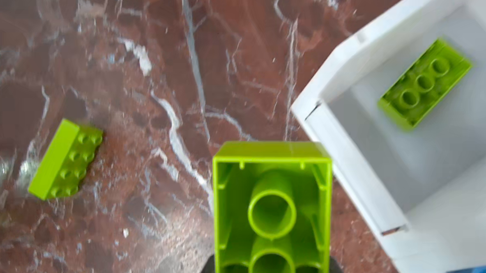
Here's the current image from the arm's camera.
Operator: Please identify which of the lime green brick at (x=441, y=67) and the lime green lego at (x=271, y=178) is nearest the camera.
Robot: The lime green lego is nearer the lens.
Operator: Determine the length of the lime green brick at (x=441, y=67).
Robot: Roughly 6.9 cm.
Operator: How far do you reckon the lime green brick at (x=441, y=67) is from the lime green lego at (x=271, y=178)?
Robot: Roughly 19.2 cm in a straight line.
